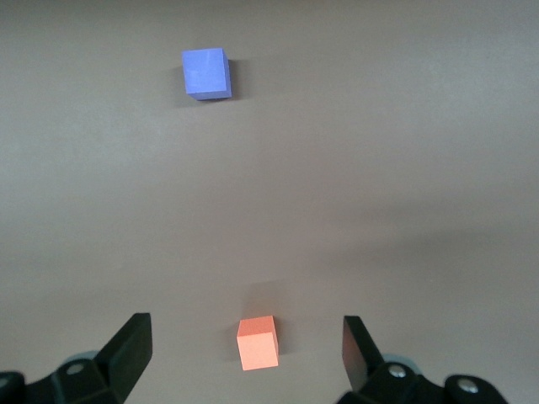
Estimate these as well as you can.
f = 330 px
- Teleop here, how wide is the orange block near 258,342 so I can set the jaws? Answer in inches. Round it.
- About 3 inches.
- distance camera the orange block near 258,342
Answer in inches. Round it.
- About 21 inches.
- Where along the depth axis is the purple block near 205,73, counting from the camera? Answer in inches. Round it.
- About 19 inches.
